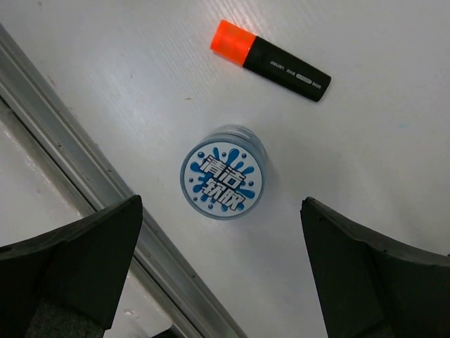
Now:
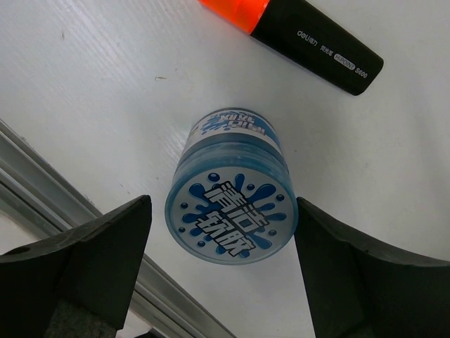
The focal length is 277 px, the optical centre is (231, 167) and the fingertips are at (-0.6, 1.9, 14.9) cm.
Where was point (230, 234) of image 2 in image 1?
[225, 193]
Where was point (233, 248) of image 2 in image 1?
[232, 203]
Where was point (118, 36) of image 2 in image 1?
[163, 74]
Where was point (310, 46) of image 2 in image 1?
[280, 70]
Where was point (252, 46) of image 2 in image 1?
[245, 74]
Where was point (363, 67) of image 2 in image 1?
[317, 81]
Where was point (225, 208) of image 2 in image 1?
[215, 174]
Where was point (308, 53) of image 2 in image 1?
[279, 74]
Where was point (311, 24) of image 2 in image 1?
[278, 57]
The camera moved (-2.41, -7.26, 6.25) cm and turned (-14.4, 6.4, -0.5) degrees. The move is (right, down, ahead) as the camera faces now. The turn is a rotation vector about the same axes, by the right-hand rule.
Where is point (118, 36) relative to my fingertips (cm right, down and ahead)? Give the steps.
In image 1: (163, 74)
Lens distortion: small
Without the rotation = (163, 74) rotated by (14.4, -6.4, 0.5) degrees = (119, -19)
Shift in y = -19 − 36 = -55 px
Pixels from centre = -19 − 167 = -186 px
Depth = (focal length × move down − pixels from centre × move ahead) ÷ shift = (277 × (-7.26) − (-186) × 6.25) ÷ (-55) = (-2011.02 − (-1162.5)) ÷ (-55) = -848.52 ÷ (-55) = 15.4 cm
Right of the camera = (x − centre x) × depth ÷ focal length = (118 − 231) × 15.4 ÷ 277 = -6.3 cm
Down from the camera = (y − centre y) × depth ÷ focal length = (36 − 167) × 15.4 ÷ 277 = -7.3 cm
Offset = (right, down, depth) − fingertips = (-6.3, -7.3, 15.4) − (-0.6, 1.9, 14.9) = (-5.7, -9.2, 0.5) cm
Between the fingers? no
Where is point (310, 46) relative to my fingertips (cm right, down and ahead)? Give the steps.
In image 1: (280, 70)
Lens distortion: small
Without the rotation = (280, 70) rotated by (14.4, -6.4, 0.5) degrees = (254, -15)
Shift in y = -15 − 46 = -61 px
Pixels from centre = -15 − 167 = -182 px
Depth = (focal length × move down − pixels from centre × move ahead) ÷ shift = (277 × (-7.26) − (-182) × 6.25) ÷ (-61) = (-2011.02 − (-1137.5)) ÷ (-61) = -873.52 ÷ (-61) = 14.3 cm
Right of the camera = (x − centre x) × depth ÷ focal length = (310 − 231) × 14.3 ÷ 277 = 4.1 cm
Down from the camera = (y − centre y) × depth ÷ focal length = (46 − 167) × 14.3 ÷ 277 = -6.2 cm
Offset = (right, down, depth) − fingertips = (4.1, -6.2, 14.3) − (-0.6, 1.9, 14.9) = (4.7, -8.1, -0.6) cm
Between the fingers? no
